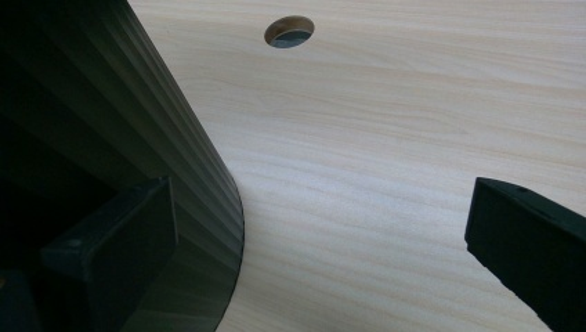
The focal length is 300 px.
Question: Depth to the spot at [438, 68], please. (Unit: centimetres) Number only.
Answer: 23.4

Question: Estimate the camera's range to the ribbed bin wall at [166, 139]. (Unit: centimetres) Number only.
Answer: 10.3

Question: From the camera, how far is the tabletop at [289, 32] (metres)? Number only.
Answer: 0.304

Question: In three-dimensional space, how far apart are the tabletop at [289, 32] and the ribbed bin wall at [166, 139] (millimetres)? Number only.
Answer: 242

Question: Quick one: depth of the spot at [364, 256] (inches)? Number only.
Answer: 6.8

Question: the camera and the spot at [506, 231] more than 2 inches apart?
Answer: Yes.

